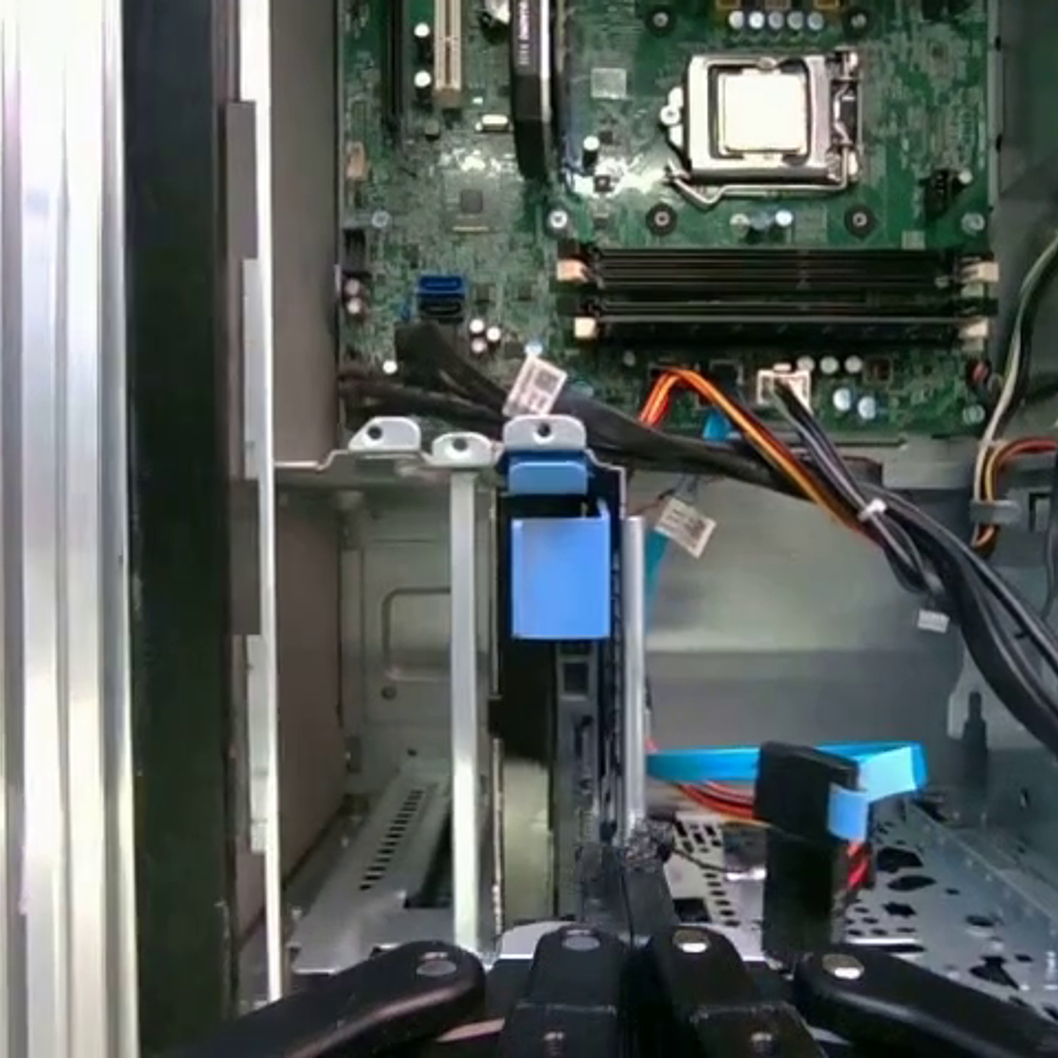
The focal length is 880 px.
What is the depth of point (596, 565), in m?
0.190
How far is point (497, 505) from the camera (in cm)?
19.4
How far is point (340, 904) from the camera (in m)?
0.225
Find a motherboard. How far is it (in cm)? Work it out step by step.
Pixel: (618, 188)
Endpoints: (349, 219), (988, 219)
Span in pixels = 988 - 349 = 639 px
True span: about 24.1 cm
Distance from the camera = focal length * true span / span in pixels = 880 * 24.1 / 639 = 33.2 cm
